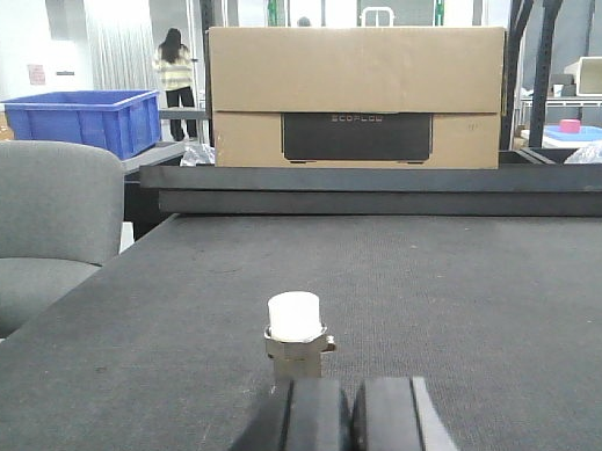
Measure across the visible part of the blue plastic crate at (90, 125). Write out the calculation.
Physical size ≈ 37.7 cm
Edge pixels: (9, 125), (159, 125)
Apparent size = 159 - 9 = 150 px
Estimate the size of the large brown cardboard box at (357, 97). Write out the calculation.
Physical size ≈ 43.9 cm
Edge pixels: (212, 97), (500, 97)
Apparent size = 500 - 212 = 288 px
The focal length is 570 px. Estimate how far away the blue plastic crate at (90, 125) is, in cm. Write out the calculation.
Depth = focal length * physical size / apparent size = 570 * 37.7 / 150 = 143.3 cm
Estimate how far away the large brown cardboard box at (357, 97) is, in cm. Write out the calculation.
Depth = focal length * physical size / apparent size = 570 * 43.9 / 288 = 86.9 cm
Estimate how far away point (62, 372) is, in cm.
45.9
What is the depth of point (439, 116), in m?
0.880
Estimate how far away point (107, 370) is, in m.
0.462
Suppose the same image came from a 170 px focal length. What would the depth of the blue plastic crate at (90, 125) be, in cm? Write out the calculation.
Depth = focal length * physical size / apparent size = 170 * 37.7 / 150 = 42.7 cm
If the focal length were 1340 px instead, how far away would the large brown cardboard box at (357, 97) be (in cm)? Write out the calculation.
Depth = focal length * physical size / apparent size = 1340 * 43.9 / 288 = 204.3 cm
